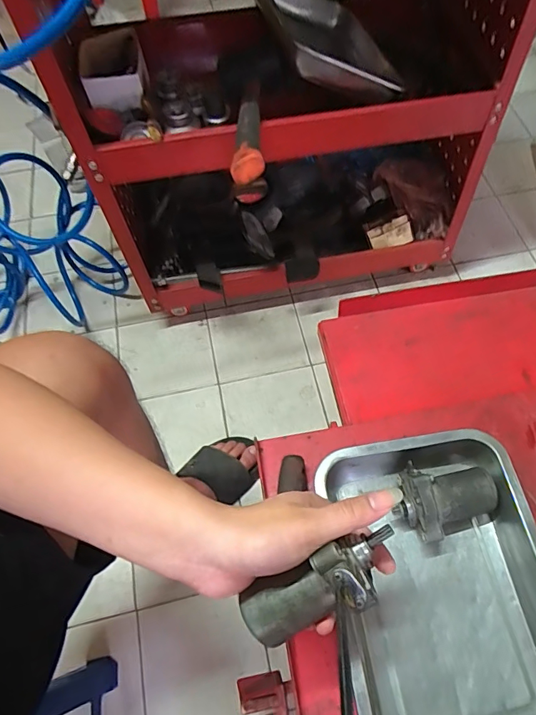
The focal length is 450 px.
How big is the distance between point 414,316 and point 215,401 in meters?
0.462

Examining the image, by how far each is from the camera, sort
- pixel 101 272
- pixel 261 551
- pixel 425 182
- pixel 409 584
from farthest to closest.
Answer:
pixel 101 272 → pixel 425 182 → pixel 409 584 → pixel 261 551

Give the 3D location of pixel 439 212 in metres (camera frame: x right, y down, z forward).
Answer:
(0.357, -0.287, 0.943)

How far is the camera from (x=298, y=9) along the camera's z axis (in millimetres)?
899

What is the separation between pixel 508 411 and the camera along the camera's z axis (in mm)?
517

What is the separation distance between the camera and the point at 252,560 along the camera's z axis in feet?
0.859

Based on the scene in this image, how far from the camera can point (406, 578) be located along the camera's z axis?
1.429 ft

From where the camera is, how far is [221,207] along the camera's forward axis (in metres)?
0.986

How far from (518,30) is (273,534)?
2.556ft

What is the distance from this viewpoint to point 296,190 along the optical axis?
1.104m

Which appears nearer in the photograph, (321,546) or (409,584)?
(321,546)

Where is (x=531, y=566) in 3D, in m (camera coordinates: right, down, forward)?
(0.261, 0.208, 0.400)

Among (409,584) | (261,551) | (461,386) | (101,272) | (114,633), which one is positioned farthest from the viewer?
(101,272)

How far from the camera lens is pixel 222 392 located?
3.128 ft

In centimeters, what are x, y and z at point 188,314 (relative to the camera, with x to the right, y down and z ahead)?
(-17.1, -8.4, 106.7)

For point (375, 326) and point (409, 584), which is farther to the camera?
point (375, 326)

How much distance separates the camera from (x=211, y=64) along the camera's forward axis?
0.967 metres

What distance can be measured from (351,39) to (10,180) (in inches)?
35.91

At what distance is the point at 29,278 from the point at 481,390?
1014mm

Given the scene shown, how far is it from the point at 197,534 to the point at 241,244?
0.837 m

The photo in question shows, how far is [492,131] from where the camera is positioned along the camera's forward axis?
785 millimetres

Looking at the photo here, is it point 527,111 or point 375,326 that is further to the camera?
point 527,111

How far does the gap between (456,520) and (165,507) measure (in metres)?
0.313
